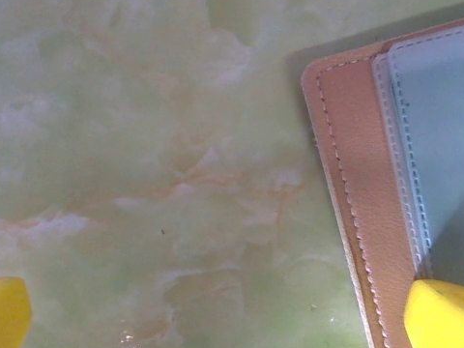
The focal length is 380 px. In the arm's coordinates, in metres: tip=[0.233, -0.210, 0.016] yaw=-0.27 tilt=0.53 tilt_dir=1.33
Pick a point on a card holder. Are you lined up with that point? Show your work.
Card holder: at (449, 84)
Spot straight below the gripper: (216, 269)
Offset right in the image ~ 0.053 m
Offset up in the image ~ 0.047 m
Image right, in the arm's axes = (cos(yaw), sin(yaw)) = (cos(-0.27), sin(-0.27)) = (0.964, -0.267)
Image up, in the arm's axes = (-sin(yaw), cos(yaw)) = (0.267, 0.964)
Move = offset right * image right + offset up * image up = 0.053 * (0.964, -0.267) + 0.047 * (0.267, 0.964) = (0.064, 0.031) m
Target = tip + move = (0.233, -0.210) + (0.064, 0.031) = (0.297, -0.179) m
Length of the move = sqrt(0.064**2 + 0.031**2) = 0.071 m
Lined up (within 0.02 m)? 0.071 >= 0.02, so no
